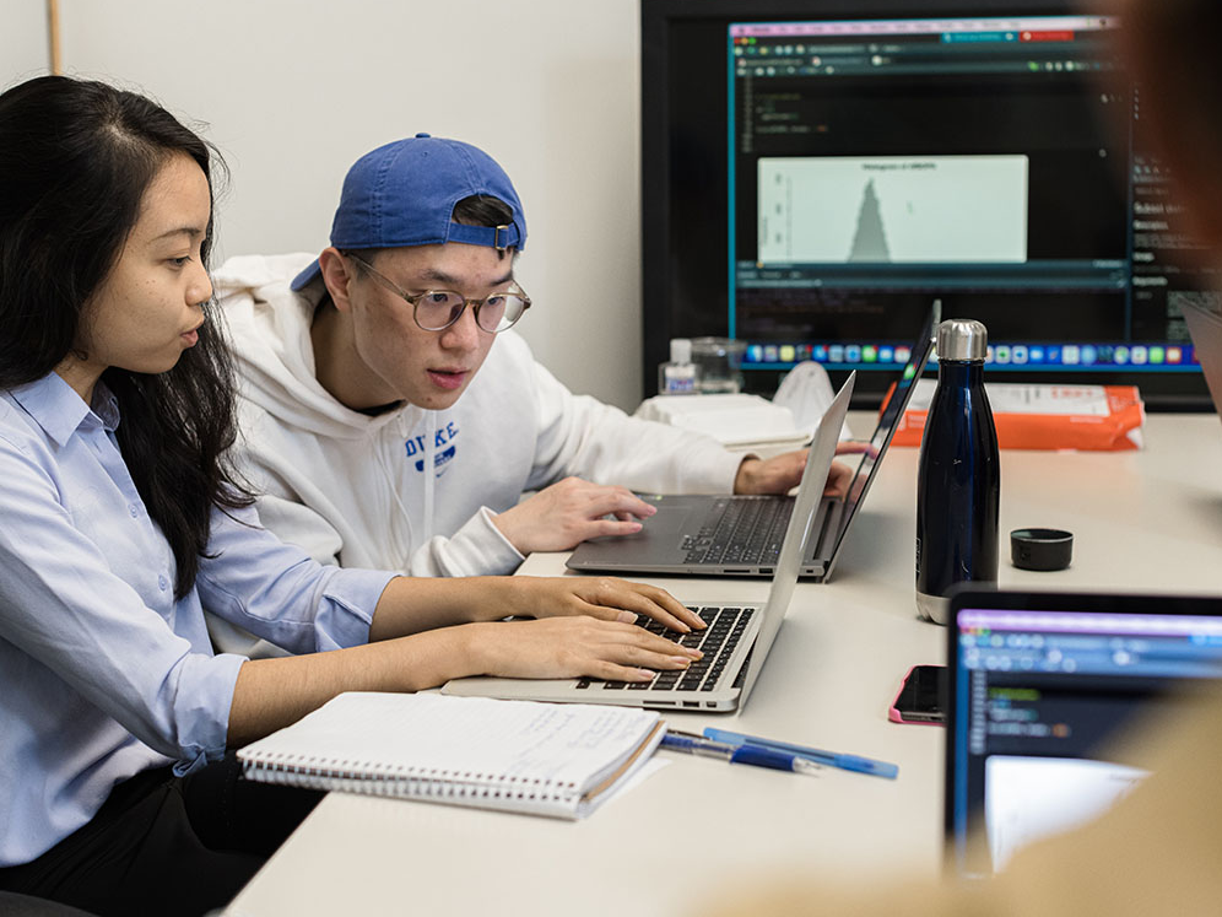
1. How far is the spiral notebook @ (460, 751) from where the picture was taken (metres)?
Around 1.57m.
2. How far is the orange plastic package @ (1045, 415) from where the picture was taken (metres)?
Around 2.62m.
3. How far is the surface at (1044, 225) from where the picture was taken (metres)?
Around 2.93m.
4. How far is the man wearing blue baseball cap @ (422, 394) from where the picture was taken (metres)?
Around 2.22m.
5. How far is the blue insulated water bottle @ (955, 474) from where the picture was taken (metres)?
Around 1.82m.
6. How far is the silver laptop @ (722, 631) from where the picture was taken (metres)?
Around 1.83m.
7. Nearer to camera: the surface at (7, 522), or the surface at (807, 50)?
The surface at (7, 522).
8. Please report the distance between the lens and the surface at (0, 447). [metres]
Around 1.73m.
